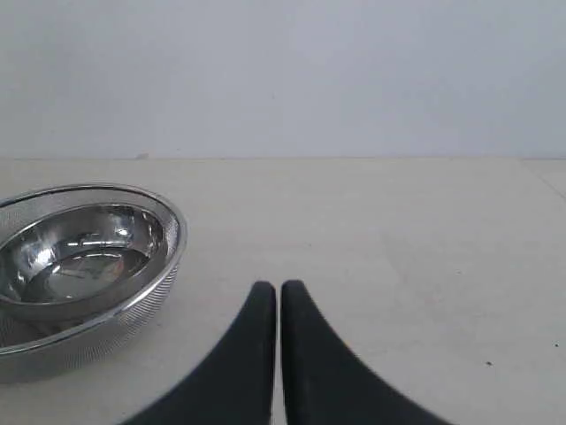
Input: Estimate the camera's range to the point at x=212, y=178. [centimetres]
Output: Around 62.2 cm.
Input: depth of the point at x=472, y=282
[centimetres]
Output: Around 40.9 cm.
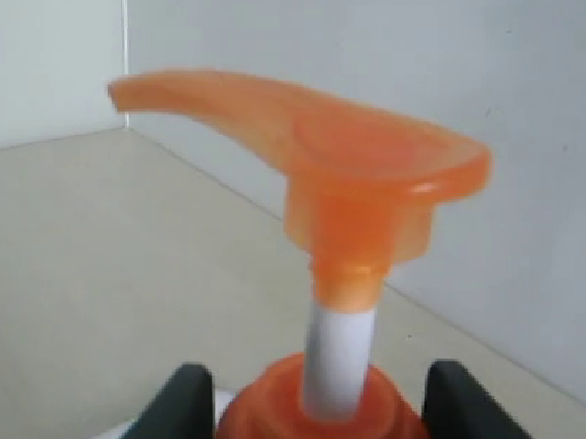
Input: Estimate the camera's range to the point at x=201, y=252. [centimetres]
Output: Around 62.9 cm.
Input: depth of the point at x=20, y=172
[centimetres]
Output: Around 75.9 cm.
